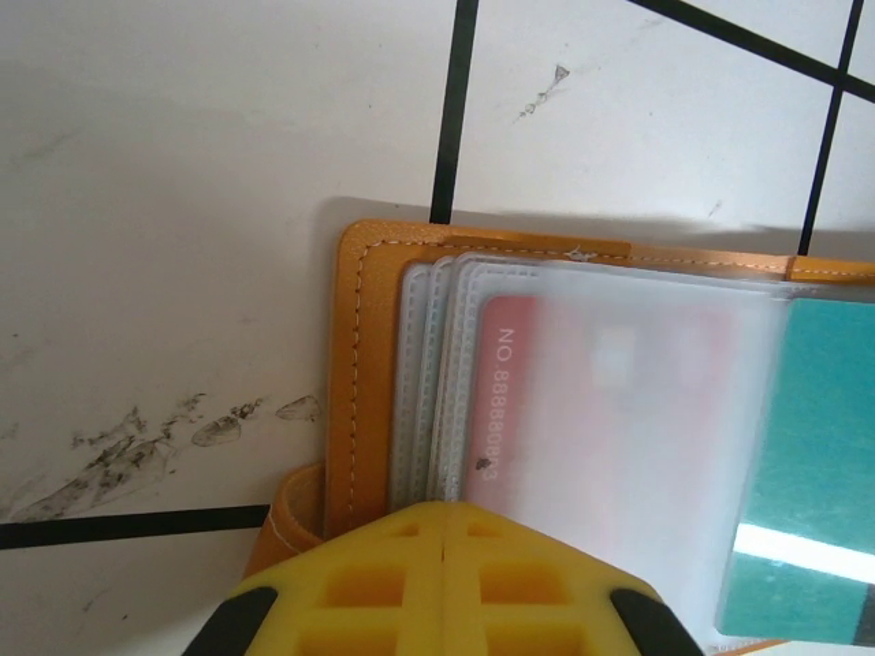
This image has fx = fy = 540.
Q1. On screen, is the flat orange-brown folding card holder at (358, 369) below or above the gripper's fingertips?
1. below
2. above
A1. 2

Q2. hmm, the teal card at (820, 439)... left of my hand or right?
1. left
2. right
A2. 2

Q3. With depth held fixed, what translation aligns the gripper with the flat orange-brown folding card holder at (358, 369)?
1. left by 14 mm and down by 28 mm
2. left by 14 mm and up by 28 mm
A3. 2

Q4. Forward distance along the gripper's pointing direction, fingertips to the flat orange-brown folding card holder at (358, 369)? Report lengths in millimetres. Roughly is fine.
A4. 7 mm

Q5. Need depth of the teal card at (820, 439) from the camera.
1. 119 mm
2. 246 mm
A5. 1

